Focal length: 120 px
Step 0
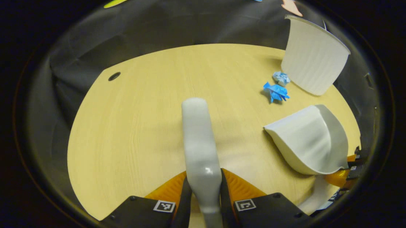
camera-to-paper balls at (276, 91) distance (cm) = 21
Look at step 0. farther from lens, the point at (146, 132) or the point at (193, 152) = point at (146, 132)
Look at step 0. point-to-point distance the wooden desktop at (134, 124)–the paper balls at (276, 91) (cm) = 31
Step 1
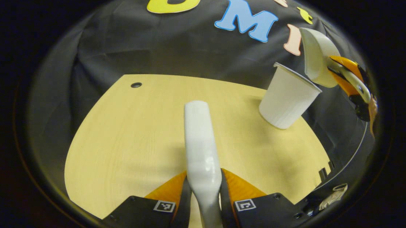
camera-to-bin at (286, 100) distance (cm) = 33
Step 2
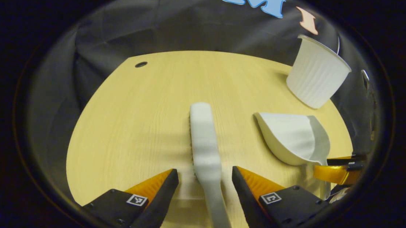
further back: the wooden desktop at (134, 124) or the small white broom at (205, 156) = wooden desktop
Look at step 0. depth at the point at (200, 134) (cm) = 13
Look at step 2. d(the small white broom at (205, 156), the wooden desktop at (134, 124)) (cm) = 18
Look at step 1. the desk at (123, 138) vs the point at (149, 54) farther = point at (149, 54)
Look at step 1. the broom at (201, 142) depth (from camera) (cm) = 12
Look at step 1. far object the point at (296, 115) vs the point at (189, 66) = point at (189, 66)
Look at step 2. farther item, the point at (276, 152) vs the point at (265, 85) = point at (265, 85)
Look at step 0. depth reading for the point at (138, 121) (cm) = 21
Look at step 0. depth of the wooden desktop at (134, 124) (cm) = 21
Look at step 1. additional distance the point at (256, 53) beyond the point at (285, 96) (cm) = 21
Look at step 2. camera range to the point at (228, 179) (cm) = 16
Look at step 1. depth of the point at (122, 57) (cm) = 46
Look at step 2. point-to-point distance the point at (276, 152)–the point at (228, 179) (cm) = 10
